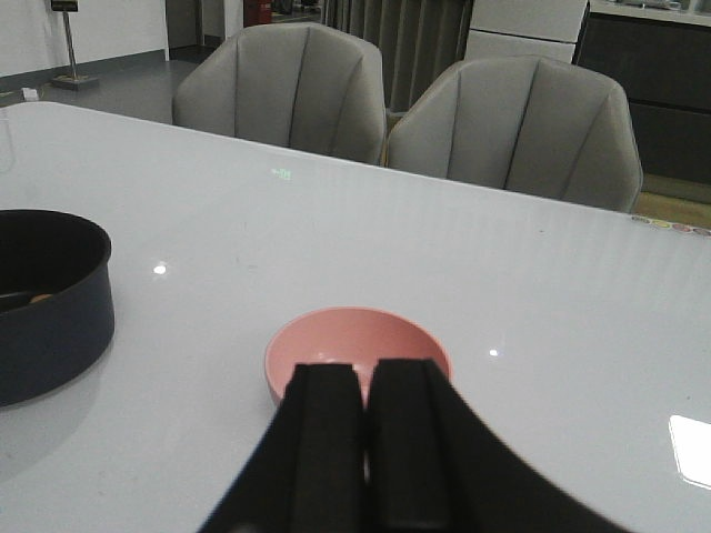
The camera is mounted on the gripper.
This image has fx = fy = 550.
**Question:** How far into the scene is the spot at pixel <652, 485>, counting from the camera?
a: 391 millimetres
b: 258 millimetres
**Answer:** a

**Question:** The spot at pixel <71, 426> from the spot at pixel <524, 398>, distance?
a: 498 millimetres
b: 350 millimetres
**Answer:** b

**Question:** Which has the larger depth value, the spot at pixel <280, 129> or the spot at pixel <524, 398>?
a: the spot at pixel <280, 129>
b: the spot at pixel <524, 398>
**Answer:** a

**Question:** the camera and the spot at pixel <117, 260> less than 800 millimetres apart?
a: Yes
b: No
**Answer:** a

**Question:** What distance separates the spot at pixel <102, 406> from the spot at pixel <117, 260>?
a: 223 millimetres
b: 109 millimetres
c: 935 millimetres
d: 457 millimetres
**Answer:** a

